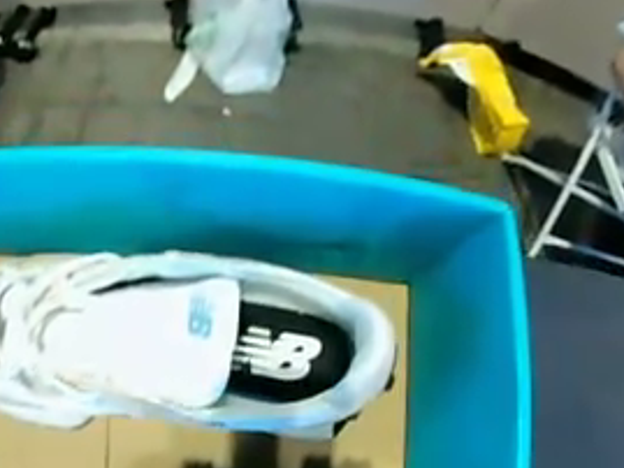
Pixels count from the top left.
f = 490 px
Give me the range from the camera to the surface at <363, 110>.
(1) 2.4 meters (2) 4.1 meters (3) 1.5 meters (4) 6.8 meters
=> (3)
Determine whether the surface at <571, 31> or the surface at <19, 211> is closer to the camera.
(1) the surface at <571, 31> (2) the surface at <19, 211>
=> (2)
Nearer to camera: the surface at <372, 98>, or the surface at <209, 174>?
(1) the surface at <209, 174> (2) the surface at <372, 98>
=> (1)
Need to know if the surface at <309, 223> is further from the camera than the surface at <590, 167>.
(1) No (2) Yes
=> (1)
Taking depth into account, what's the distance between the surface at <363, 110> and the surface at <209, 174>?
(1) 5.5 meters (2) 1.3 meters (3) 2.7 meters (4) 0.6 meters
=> (2)
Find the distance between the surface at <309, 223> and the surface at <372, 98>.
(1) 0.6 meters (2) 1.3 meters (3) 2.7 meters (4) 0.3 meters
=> (2)
